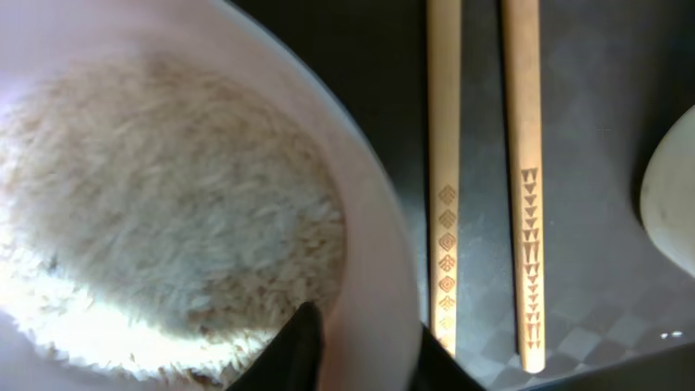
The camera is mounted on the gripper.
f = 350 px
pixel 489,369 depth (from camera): 5.0 inches
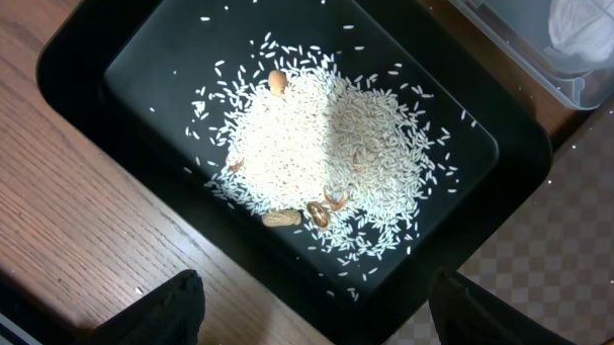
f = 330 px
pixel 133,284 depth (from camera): 9.9 inches
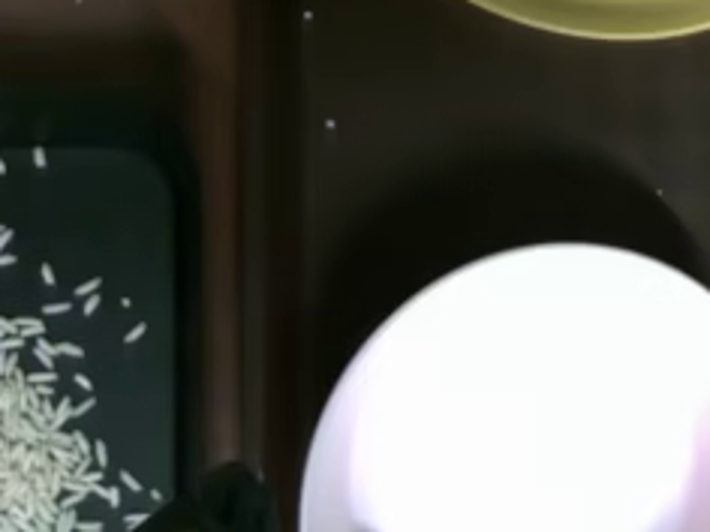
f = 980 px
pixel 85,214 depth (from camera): 10.3 inches
